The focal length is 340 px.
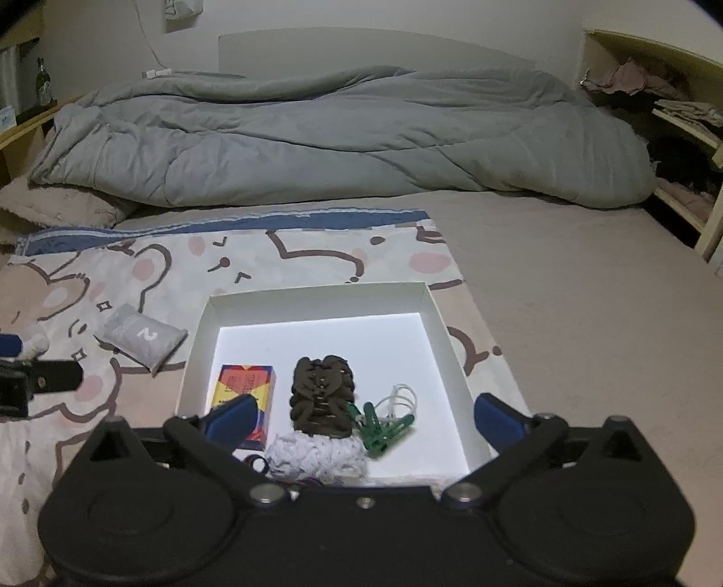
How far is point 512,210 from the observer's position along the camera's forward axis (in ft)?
2.299

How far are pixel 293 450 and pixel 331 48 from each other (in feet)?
3.852

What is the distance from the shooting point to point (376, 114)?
685 mm

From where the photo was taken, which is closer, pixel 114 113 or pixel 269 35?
pixel 114 113

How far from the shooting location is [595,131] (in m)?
0.731

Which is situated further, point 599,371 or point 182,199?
point 182,199

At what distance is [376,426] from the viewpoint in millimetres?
289

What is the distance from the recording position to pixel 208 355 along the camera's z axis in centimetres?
35.4

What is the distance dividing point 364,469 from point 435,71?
1067 millimetres

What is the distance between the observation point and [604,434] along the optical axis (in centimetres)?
6.9

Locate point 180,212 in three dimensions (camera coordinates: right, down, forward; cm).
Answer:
(-42.5, -22.5, 64.9)

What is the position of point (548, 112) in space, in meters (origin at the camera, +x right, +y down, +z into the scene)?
(0.560, -0.624, 0.798)

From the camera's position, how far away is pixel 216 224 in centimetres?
55.7

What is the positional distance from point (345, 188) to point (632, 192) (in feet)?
2.814

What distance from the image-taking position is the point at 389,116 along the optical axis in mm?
680

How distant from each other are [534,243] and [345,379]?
49.8 cm

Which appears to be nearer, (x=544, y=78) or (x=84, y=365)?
(x=84, y=365)

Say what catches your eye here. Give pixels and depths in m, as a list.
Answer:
- colourful card pack [244,382]: 0.326 m
- rumpled grey duvet [343,135]: 0.659 m
